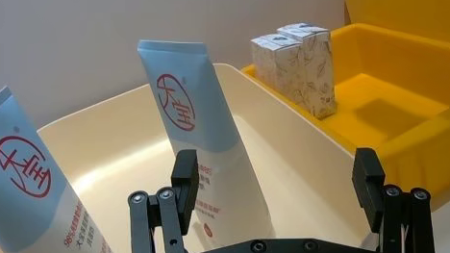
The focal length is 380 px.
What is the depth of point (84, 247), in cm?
21.7
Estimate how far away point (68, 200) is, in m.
0.22
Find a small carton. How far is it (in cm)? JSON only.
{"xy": [318, 88], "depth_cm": 41.3}
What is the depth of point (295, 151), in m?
0.33
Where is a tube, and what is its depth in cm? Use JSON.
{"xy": [9, 175], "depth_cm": 18.6}
